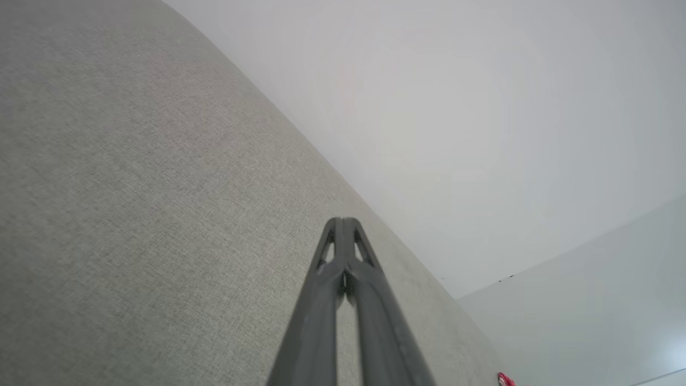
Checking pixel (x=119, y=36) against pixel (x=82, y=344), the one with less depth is pixel (x=82, y=344).
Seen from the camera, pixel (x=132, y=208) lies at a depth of 176 mm.
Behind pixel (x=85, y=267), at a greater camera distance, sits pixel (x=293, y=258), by 115 mm.
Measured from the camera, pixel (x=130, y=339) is 144 mm away.
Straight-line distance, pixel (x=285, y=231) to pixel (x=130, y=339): 144 mm.
